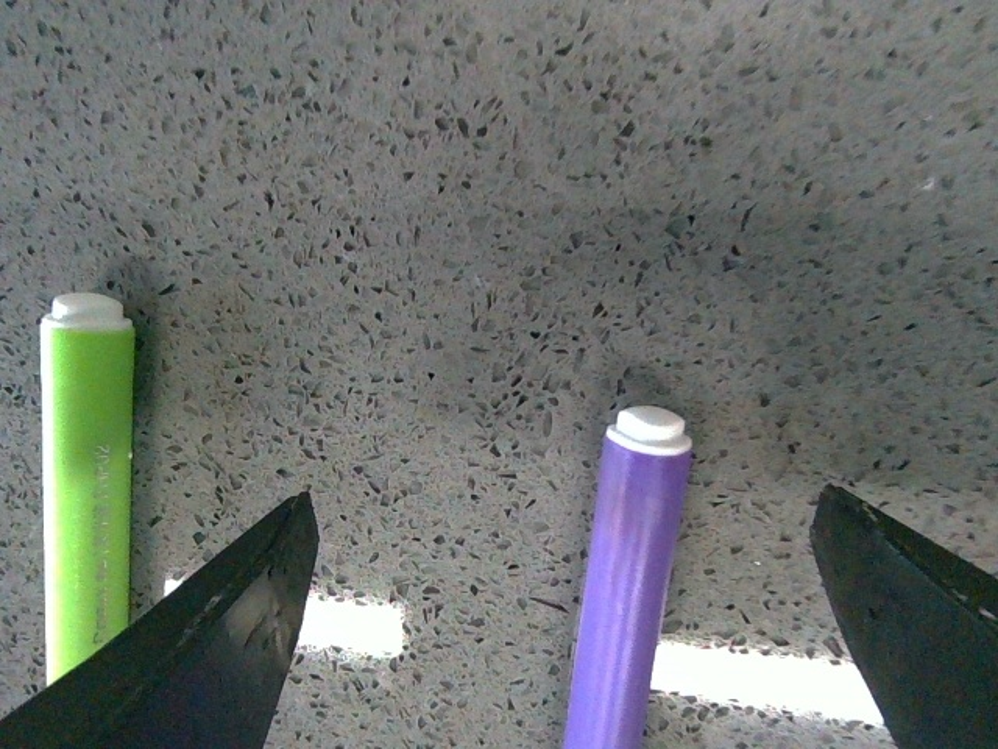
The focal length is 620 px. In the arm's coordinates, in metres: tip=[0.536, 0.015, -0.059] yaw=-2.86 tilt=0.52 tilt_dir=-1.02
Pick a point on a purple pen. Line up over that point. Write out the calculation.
Purple pen: at (629, 595)
Going straight down, the gripper lands at: (559, 491)
Error right in the image ≈ 0.014 m
Error up in the image ≈ -0.017 m
Image right, in the arm's axes = (cos(yaw), sin(yaw)) = (cos(-2.86), sin(-2.86)) = (-0.961, -0.278)
Image up, in the arm's axes = (-sin(yaw), cos(yaw)) = (0.278, -0.961)
Move = error right × image right + error up × image up = 0.014 × (-0.961, -0.278) + (-0.017) × (0.278, -0.961) = (-0.018, 0.012) m
Goal = tip + move = (0.536, 0.015) + (-0.018, 0.012) = (0.518, 0.027) m
Length of the move = √((-0.018)² + 0.012²) = 0.022 m
Lined up before moving (within 0.02 m)? 0.022 ≥ 0.02, so no
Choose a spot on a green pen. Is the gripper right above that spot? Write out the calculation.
Green pen: at (86, 500)
Going straight down, the gripper lands at: (559, 491)
Error right in the image ≈ -0.096 m
Error up in the image ≈ -0.004 m
Image right, in the arm's axes = (cos(yaw), sin(yaw)) = (cos(-2.86), sin(-2.86)) = (-0.961, -0.278)
Image up, in the arm's axes = (-sin(yaw), cos(yaw)) = (0.278, -0.961)
Move = error right × image right + error up × image up = -0.096 × (-0.961, -0.278) + (-0.004) × (0.278, -0.961) = (0.091, 0.031) m
Goal = tip + move = (0.536, 0.015) + (0.091, 0.031) = (0.627, 0.046) m
Length of the move = √(0.091² + 0.031²) = 0.096 m
Lined up (within 0.02 m)? 0.096 ≥ 0.02, so no
